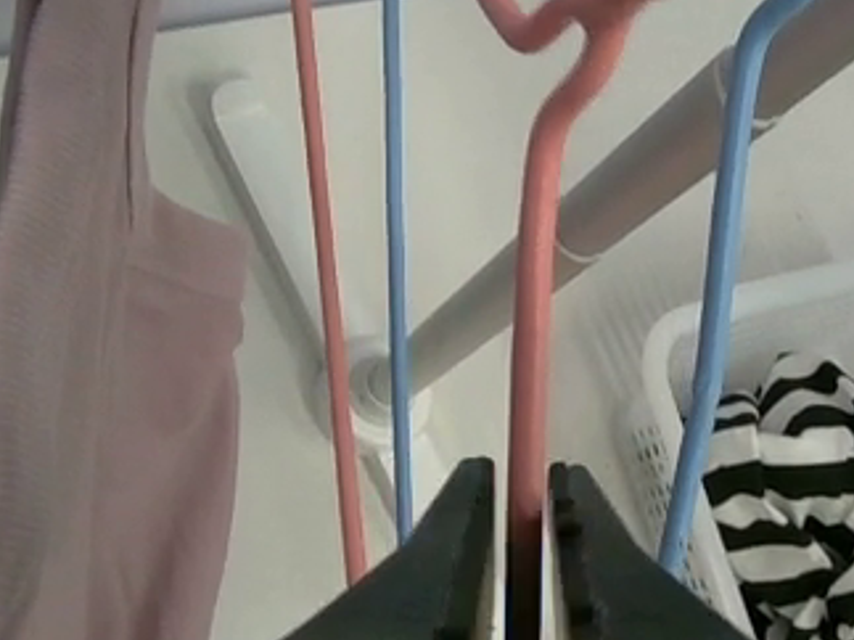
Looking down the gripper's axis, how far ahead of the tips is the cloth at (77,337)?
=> about 34 mm
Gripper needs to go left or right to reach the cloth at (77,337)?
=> left
